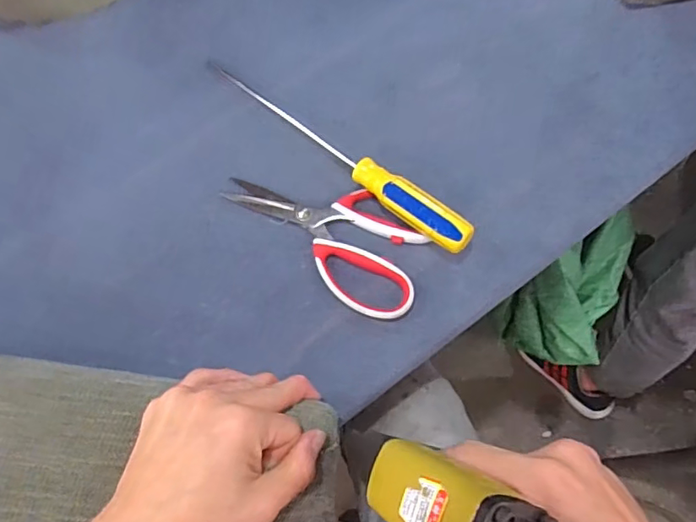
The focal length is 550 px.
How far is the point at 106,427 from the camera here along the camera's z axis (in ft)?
1.138

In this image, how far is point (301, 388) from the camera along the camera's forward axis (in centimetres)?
38.2

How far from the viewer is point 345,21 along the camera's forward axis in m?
0.576

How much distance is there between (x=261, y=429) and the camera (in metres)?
0.320

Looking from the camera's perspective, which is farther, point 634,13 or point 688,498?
point 688,498

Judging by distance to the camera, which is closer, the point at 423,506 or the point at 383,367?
the point at 423,506

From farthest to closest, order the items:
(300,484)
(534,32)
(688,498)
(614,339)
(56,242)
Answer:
(688,498) → (614,339) → (534,32) → (56,242) → (300,484)

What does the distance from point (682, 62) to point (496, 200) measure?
272mm

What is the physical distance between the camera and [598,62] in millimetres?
549

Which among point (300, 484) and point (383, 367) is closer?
point (300, 484)

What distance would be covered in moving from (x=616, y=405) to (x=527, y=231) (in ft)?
2.743

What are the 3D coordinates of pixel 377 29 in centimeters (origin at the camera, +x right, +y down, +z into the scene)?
(3.2, -24.4, 57.4)

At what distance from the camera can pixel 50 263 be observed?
461 millimetres

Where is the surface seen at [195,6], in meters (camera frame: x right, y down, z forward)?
(-0.158, -0.263, 0.565)

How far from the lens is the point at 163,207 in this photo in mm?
473

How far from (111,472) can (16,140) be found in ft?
1.055

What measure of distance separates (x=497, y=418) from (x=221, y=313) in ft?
2.793

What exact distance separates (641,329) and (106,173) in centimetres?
73.3

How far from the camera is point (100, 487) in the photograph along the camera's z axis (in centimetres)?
33.5

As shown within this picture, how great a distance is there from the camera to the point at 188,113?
0.514 metres

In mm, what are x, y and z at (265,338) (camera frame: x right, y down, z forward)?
(-66, 62, 437)

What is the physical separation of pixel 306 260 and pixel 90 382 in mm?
184

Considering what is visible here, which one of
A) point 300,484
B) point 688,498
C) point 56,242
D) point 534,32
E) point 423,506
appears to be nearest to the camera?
point 423,506
